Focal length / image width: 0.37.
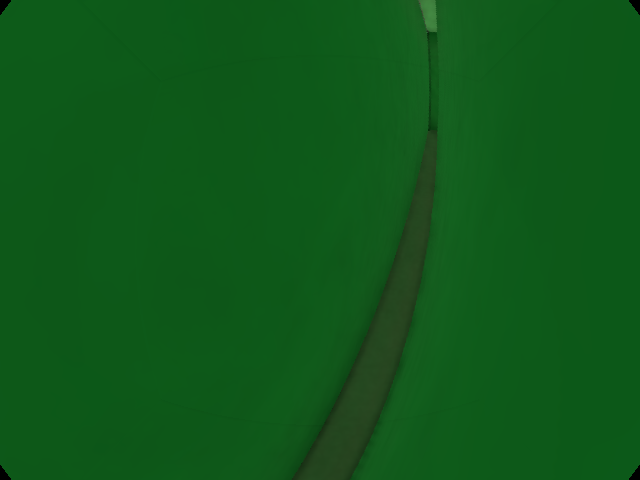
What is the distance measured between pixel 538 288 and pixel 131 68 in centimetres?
28.0

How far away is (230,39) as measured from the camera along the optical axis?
163mm

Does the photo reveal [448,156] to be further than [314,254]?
Yes

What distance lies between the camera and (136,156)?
129 millimetres

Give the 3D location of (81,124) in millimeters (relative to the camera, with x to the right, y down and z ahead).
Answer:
(-154, -75, 82)

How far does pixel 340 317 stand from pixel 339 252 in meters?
0.255

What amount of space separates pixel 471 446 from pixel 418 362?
1.330 feet

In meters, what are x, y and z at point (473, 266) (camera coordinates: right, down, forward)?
(0.165, 0.028, 0.215)

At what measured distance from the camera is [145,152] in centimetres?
13.5

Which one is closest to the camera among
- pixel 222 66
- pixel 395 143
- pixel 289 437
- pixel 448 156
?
pixel 222 66

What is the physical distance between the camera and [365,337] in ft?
4.400

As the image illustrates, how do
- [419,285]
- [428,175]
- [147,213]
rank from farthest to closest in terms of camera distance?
[428,175] > [419,285] > [147,213]

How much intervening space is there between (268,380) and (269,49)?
511mm

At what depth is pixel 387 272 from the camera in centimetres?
159.8

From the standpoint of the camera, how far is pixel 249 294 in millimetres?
289

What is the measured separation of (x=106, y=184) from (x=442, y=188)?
118.9 cm

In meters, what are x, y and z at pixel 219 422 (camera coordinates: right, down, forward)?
(-0.151, 0.274, 0.256)

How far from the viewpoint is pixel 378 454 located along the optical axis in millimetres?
368

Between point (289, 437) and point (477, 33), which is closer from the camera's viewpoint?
point (477, 33)

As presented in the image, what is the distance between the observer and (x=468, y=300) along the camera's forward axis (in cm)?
20.2

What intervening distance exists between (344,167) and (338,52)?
25.0 centimetres

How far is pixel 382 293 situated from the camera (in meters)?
1.591
